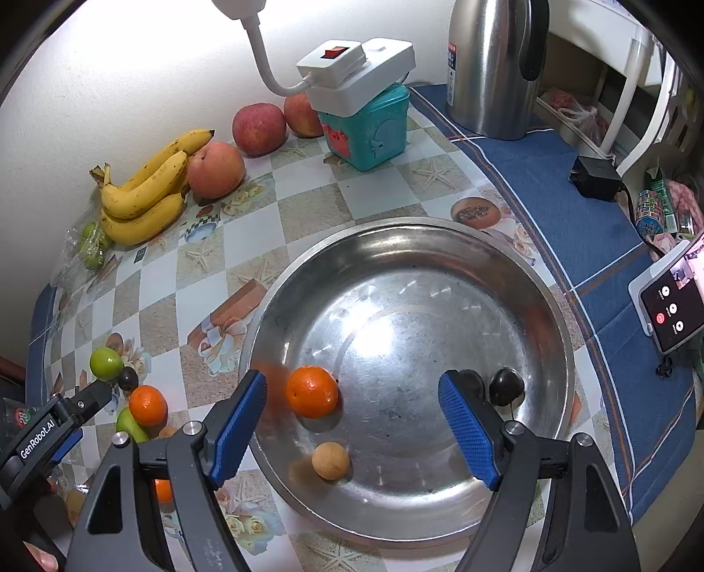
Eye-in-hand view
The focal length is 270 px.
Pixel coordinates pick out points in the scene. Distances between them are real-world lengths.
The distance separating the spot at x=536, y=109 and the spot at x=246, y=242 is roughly 53.6 centimeters.
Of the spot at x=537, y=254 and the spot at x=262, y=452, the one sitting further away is the spot at x=537, y=254.
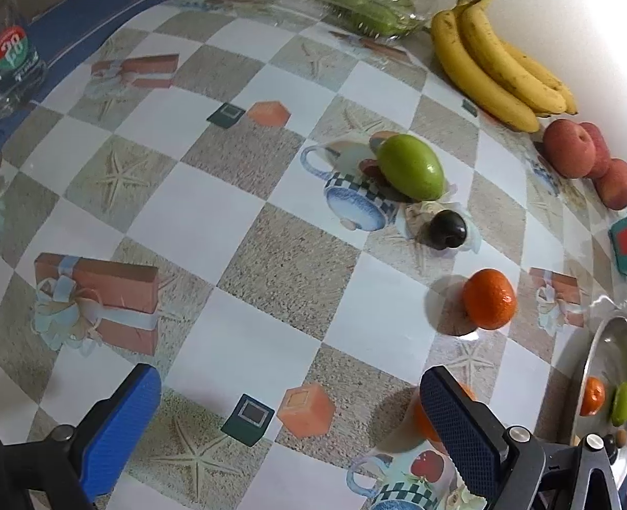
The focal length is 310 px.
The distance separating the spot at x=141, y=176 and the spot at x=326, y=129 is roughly 13.5 centimeters.
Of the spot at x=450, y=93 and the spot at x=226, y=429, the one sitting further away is the spot at x=450, y=93.
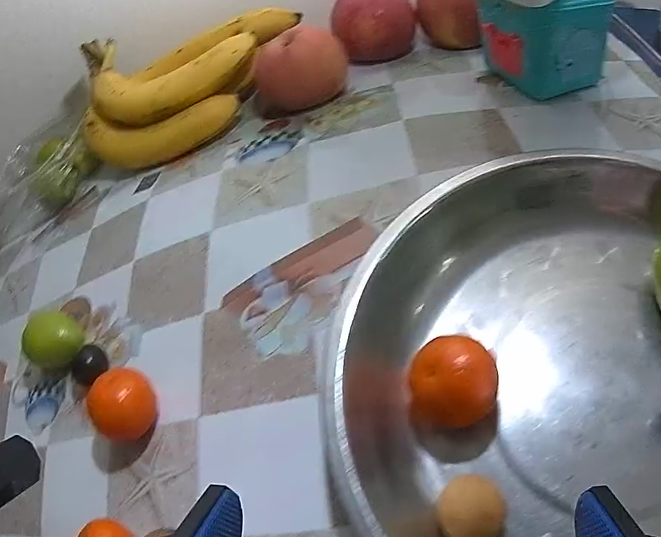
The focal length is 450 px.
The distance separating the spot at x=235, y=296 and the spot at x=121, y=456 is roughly 11.1 centimeters.
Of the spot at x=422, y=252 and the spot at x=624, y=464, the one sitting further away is the spot at x=422, y=252.
